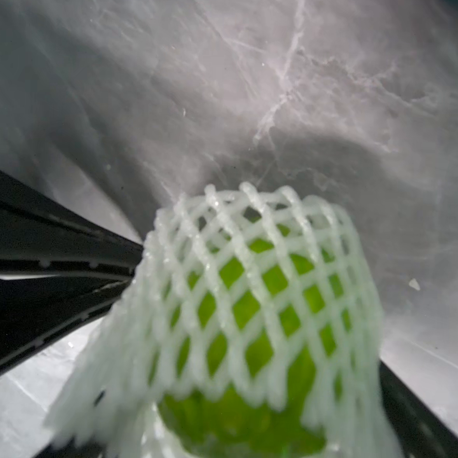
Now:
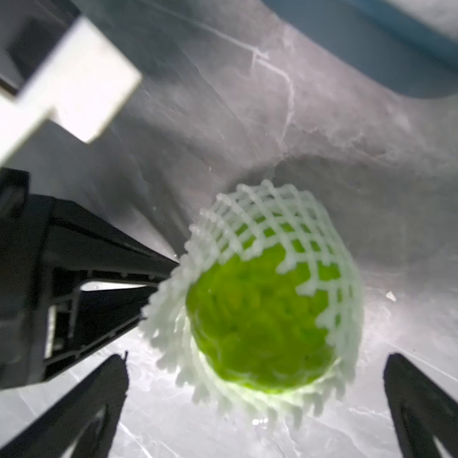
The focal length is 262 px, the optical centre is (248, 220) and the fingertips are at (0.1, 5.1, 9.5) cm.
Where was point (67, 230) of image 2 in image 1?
out of view
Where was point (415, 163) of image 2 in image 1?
out of view
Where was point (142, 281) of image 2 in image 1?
[77, 270]
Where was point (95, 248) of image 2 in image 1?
out of view
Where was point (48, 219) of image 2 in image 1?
out of view
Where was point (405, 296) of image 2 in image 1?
[432, 285]
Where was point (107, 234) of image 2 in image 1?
[19, 201]
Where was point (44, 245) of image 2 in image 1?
out of view
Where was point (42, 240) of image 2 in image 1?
out of view
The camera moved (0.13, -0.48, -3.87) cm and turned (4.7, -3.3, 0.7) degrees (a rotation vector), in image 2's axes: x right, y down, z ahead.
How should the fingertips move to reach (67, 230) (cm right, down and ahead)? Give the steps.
Match in image 1: out of view, so can't triangulate
Estimated depth ≈ 10.8 cm
Right of the camera = (x − centre x) × depth / focal length = (67 − 248) × 10.8 / 262 = -7.5 cm
Down from the camera = (y − centre y) × depth / focal length = (230 − 220) × 10.8 / 262 = 0.4 cm
Offset = (right, down, depth) − fingertips = (-7.5, 0.4, 10.8) − (0.1, 5.1, 9.5) = (-7.6, -4.7, 1.3) cm
Between the fingers? no
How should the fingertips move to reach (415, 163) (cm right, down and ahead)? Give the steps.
Match in image 1: out of view, so can't triangulate
Estimated depth ≈ 14.2 cm
Right of the camera ≈ 9.1 cm
Down from the camera ≈ -2.9 cm
Offset = (right, down, depth) − fingertips = (9.1, -2.9, 14.2) − (0.1, 5.1, 9.5) = (9.0, -8.0, 4.7) cm
Between the fingers? no
